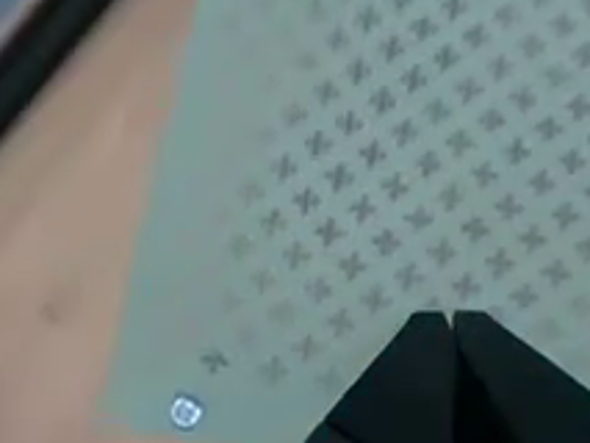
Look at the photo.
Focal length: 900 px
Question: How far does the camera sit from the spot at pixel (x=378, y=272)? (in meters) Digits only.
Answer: 0.259

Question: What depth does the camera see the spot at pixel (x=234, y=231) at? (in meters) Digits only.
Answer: 0.264

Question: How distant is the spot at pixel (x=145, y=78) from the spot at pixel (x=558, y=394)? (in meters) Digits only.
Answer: 0.356

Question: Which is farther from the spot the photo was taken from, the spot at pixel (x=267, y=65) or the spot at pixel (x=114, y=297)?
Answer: spot at pixel (x=114, y=297)

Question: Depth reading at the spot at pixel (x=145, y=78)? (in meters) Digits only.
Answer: 0.414

